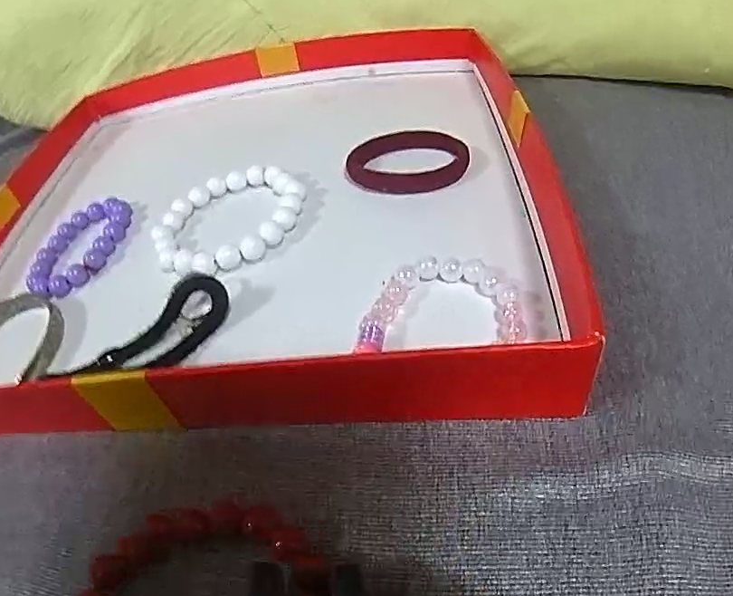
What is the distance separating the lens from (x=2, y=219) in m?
0.258

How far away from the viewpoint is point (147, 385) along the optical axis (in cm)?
14.0

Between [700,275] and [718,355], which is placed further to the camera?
[700,275]

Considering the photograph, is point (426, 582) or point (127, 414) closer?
point (426, 582)

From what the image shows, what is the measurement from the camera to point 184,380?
138 mm

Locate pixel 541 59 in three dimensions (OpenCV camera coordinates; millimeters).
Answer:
(111, -156, 319)

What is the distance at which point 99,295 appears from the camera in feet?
0.684

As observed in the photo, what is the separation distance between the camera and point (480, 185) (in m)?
0.225

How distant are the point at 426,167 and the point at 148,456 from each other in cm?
16.4

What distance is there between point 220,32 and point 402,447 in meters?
0.324

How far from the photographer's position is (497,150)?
0.245 m

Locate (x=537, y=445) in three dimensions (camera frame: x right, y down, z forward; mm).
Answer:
(46, 37, 139)

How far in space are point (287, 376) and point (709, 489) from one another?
0.386 feet

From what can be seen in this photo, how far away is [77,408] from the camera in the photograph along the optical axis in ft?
0.493

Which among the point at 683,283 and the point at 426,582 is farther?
the point at 683,283

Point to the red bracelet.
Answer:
(145, 592)

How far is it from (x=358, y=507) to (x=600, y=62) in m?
0.319

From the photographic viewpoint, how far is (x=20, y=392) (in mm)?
146
